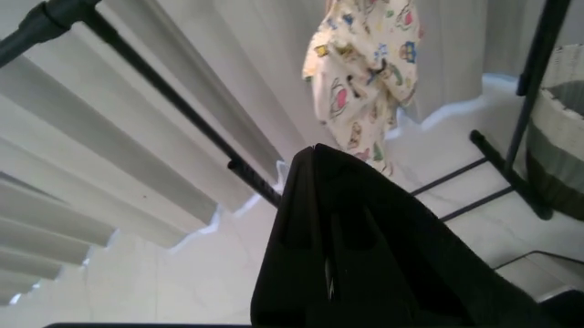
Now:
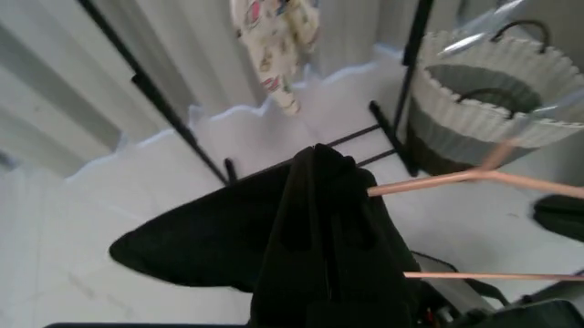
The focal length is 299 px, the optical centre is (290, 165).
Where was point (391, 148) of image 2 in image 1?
[506, 185]
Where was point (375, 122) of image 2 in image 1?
[481, 155]
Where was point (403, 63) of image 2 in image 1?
[518, 93]
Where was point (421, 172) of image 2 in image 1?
[557, 214]
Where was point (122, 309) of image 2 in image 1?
out of view
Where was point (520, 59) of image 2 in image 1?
out of view
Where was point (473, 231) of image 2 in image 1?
out of view
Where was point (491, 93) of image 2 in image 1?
out of view
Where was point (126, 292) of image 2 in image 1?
out of view
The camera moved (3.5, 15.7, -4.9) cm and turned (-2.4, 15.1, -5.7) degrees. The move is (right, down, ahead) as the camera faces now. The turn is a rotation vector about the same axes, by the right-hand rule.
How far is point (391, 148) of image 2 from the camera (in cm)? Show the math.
Match in image 1: (506, 185)
Lens distortion: small
With the camera's turn undone = (506, 185) rotated by (2.4, -15.1, 5.7) degrees = (401, 185)
Shift in y = 185 - 148 = 37 px
Pixels from centre = 185 - 165 = 20 px
Depth = (focal length × move down - pixels from centre × move ahead) / shift = (299 × 15.7 - 20 × (-4.9)) / 37 = (4694.3 - (-98)) / 37 = 4792.3 / 37 = 129.5 cm
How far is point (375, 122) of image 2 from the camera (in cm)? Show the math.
Match in image 1: (481, 155)
Lens distortion: small
With the camera's turn undone = (481, 155) rotated by (2.4, -15.1, 5.7) degrees = (385, 157)
Shift in y = 157 - 122 = 35 px
Pixels from centre = 157 - 165 = -8 px
Depth = (focal length × move down - pixels from centre × move ahead) / shift = (299 × 15.7 - (-8) × (-4.9)) / 35 = (4694.3 - 39.2) / 35 = 4655.1 / 35 = 133.0 cm
